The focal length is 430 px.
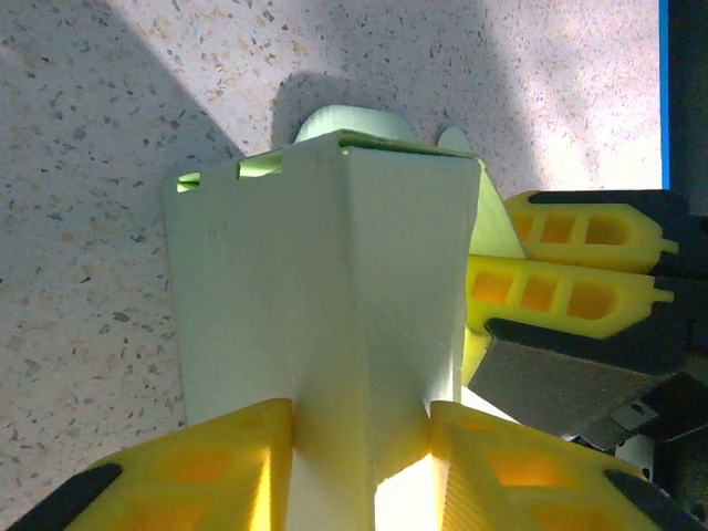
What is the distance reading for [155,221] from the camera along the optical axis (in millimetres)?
145

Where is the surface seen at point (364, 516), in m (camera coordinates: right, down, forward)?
(0.002, 0.046, 0.078)

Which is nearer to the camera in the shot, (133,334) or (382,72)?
(133,334)

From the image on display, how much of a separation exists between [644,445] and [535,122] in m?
0.246

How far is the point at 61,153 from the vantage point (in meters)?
0.126

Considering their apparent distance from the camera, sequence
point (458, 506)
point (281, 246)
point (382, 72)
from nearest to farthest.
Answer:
point (458, 506) → point (281, 246) → point (382, 72)

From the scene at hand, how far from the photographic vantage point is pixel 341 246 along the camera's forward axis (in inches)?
2.89

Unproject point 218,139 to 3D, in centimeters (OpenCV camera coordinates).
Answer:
(-4.9, -4.6, 15.7)

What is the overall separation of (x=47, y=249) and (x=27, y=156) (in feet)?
0.088

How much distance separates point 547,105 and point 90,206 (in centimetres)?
30.4

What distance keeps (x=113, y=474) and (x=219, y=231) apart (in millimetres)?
62

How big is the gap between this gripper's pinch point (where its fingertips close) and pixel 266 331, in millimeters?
29

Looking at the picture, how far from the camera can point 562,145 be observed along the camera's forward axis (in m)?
0.334

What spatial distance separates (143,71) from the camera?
13.9 centimetres

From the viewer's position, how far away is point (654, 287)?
0.095 metres

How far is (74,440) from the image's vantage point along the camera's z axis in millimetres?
134

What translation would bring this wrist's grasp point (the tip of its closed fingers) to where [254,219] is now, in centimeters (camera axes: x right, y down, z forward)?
(-2.3, -4.4, 0.0)

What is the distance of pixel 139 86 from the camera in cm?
13.8

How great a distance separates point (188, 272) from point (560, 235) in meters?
0.108

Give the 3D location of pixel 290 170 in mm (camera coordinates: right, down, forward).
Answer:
(-12, -18, 81)

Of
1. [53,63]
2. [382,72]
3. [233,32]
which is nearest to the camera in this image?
[53,63]

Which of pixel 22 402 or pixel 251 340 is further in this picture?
pixel 22 402

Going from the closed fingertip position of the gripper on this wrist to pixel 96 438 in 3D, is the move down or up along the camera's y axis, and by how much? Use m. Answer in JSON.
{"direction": "down", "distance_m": 0.022}

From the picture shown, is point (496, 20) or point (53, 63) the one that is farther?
point (496, 20)

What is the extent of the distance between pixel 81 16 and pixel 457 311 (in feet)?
0.451

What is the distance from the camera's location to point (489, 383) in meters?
0.119

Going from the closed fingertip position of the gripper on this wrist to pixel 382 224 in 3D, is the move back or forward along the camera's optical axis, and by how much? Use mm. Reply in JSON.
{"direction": "back", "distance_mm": 18}
